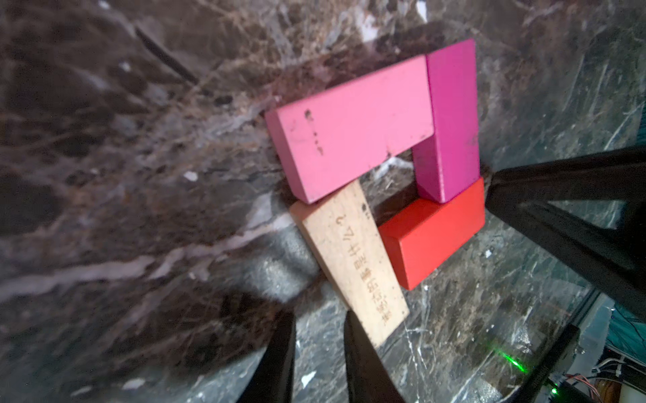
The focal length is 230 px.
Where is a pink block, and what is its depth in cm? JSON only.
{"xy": [352, 128], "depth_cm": 7.4}
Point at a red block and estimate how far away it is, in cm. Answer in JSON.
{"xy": [434, 234], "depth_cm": 10.6}
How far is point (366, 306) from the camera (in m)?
0.096
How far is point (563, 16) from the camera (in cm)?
14.8
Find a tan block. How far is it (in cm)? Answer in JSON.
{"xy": [352, 257], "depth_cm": 8.7}
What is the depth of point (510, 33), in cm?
12.6
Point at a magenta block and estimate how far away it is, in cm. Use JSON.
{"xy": [449, 121], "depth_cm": 9.5}
